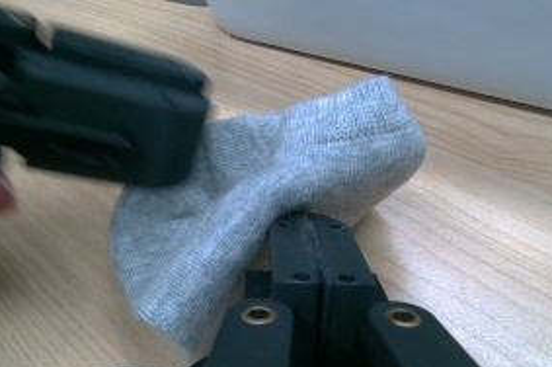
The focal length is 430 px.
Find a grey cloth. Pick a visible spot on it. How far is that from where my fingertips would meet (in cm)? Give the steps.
Where the fingertips would meet: pixel (304, 258), depth ≈ 11.2 cm
Grey cloth: pixel (318, 159), depth ≈ 8.7 cm
Forward = object depth - fingertip depth = 8.7 - 11.2 = -2.5 cm
Right of the fingertips ≈ 0.1 cm
Down from the fingertips ≈ -2.2 cm
Distance = sqrt(forward^2 + right^2 + down^2) = sqrt((-2.5)^2 + 0.1^2 + (-2.2)^2) = 3.3 cm
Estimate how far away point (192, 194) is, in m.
0.102
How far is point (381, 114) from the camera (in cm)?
8.6
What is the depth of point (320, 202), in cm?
9.2
